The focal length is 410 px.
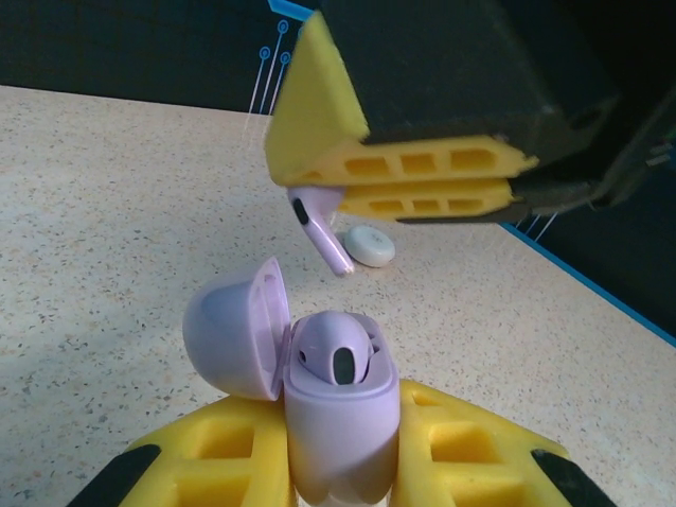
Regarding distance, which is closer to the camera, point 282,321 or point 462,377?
point 282,321

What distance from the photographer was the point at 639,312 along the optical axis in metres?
0.56

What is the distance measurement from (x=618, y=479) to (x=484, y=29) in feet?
1.06

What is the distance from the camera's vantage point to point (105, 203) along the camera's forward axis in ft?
1.03

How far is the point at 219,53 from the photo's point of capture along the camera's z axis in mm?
530

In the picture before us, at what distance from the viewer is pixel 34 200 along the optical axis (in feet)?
0.94

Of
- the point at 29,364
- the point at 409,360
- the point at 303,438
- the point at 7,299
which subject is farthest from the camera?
the point at 409,360

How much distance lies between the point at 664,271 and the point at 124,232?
0.64 m

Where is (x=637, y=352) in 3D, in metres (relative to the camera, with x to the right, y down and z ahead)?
(0.326, 0.108, 0.444)

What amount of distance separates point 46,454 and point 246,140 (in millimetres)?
416

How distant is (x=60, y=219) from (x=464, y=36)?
0.29 meters

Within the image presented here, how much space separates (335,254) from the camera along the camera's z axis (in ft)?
0.36

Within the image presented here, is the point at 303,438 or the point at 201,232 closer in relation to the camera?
the point at 303,438

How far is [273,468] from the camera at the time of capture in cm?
6.3

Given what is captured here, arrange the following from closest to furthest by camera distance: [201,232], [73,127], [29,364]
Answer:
[29,364] < [201,232] < [73,127]

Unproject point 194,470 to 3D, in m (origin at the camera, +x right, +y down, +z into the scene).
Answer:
(-0.021, 0.032, 0.061)

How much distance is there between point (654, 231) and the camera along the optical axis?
54.1 cm

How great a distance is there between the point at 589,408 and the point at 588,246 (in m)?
0.34

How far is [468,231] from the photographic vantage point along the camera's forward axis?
21.71 inches

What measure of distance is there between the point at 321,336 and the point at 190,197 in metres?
0.33

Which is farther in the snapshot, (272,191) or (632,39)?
(272,191)

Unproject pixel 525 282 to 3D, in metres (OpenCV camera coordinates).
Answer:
(0.220, 0.034, 0.484)

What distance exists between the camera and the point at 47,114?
38.7 centimetres
